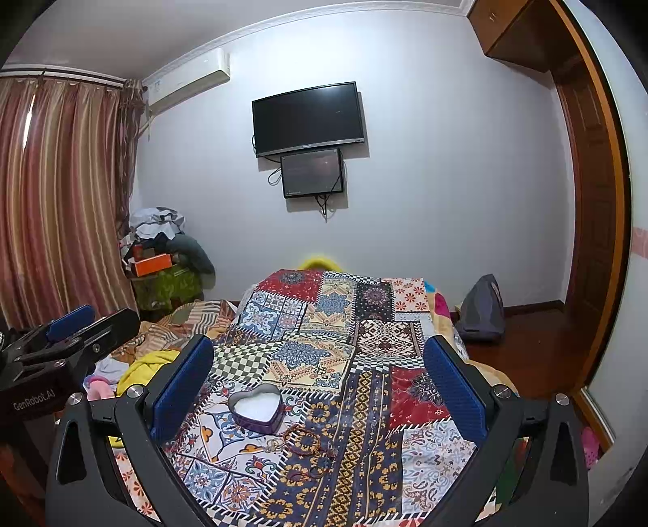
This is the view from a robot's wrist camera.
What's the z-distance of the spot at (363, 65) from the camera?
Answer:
1.29 m
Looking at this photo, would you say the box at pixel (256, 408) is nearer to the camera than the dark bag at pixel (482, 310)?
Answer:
yes
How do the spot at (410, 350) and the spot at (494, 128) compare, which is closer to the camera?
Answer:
the spot at (410, 350)
